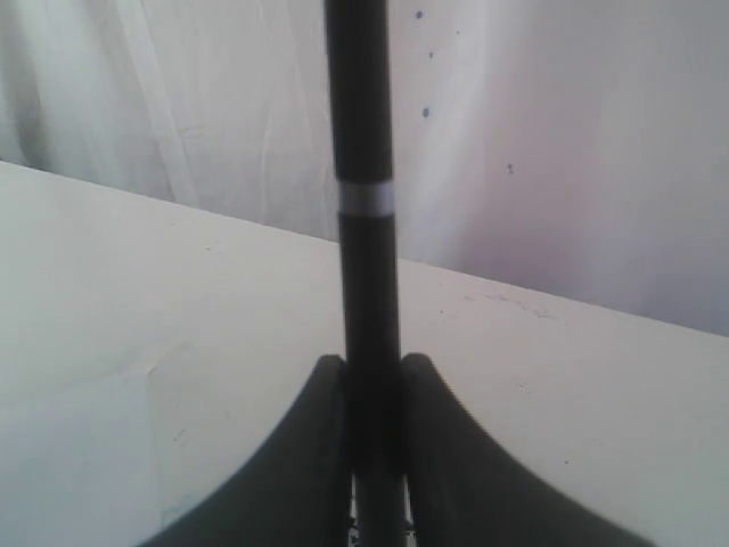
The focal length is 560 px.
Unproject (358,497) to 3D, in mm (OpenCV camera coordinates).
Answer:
(-1, 46, 105)

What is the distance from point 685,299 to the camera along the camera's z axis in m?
0.577

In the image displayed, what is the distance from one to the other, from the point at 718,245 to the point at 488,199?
0.229 meters

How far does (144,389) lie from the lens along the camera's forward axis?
0.493m

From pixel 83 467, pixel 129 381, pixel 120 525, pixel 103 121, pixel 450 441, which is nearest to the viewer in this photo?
pixel 450 441

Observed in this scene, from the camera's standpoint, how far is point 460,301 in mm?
571

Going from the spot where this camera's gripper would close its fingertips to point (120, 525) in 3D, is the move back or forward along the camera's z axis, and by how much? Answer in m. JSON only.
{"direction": "forward", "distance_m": 0.258}

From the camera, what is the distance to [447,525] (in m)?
0.063

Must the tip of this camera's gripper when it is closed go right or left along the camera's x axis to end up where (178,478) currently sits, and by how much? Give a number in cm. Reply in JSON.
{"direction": "left", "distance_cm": 13.5}

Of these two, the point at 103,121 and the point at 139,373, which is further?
the point at 103,121

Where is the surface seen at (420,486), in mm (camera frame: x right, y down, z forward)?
(9, 37, 87)

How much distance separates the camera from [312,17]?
679mm

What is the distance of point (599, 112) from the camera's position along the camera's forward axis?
539 millimetres

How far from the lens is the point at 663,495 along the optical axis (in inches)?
14.54

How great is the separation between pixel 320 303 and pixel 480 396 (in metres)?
0.200

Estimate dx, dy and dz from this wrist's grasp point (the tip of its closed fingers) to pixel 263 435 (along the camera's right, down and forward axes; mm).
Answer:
(-79, 112, 318)

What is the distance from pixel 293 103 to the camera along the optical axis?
0.761 meters

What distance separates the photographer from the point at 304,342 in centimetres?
53.3

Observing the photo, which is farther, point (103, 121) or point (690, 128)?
point (103, 121)

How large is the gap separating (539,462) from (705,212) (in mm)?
298

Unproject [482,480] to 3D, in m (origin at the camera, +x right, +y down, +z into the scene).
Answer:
(0.015, 0.029, 0.072)

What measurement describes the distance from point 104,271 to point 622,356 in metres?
0.570

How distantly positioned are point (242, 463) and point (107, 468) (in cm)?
10.0

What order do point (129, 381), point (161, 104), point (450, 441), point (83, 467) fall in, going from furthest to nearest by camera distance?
point (161, 104) > point (129, 381) > point (83, 467) > point (450, 441)

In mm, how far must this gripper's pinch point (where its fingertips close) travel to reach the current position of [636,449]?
357

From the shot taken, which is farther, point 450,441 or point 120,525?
point 120,525

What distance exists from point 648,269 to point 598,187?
101 millimetres
